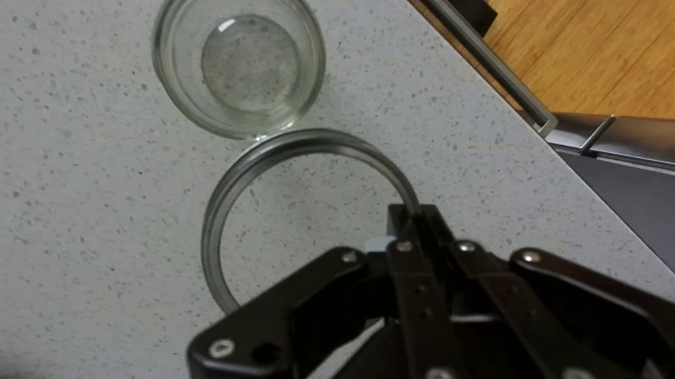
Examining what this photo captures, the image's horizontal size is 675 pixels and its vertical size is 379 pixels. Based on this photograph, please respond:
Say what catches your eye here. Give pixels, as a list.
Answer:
- lid (212,232)

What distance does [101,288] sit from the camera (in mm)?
274

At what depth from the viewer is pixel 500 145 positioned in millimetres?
292

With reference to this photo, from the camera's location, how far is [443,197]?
0.967 ft

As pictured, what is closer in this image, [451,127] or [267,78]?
[267,78]

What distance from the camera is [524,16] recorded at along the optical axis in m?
1.15

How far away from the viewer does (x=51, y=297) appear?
271mm

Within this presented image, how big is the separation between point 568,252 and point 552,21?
1.11 metres

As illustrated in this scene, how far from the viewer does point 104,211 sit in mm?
262

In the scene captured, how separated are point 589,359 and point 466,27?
1.079ft

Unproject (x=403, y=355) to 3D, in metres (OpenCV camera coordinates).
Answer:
(0.013, 0.033, 0.077)

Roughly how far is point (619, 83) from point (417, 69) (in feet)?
4.34

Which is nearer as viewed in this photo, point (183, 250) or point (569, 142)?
point (183, 250)

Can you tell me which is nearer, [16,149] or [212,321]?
[16,149]

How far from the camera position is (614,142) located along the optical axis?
57.1 cm

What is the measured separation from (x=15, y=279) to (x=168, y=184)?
122 millimetres

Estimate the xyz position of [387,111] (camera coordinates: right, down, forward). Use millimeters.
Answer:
(35, -55, 273)

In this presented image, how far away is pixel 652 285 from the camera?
1.121 feet
